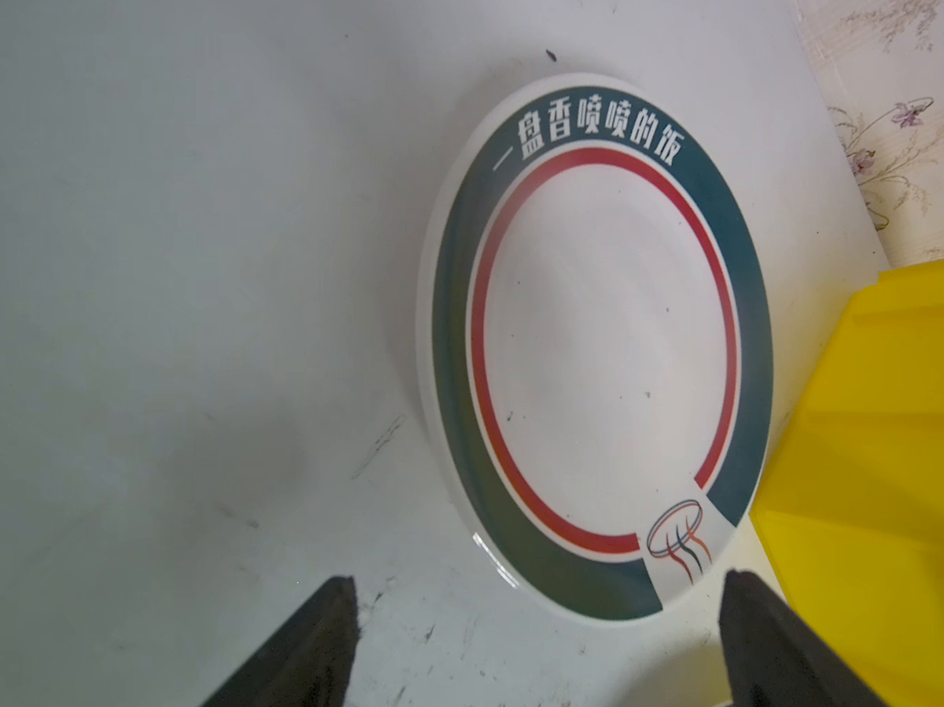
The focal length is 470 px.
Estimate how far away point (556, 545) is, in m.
0.149
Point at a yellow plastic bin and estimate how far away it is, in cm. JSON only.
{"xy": [924, 506], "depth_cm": 18.0}
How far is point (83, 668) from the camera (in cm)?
9.0
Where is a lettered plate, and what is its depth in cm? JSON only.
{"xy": [595, 355], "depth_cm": 18.0}
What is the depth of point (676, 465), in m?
0.198
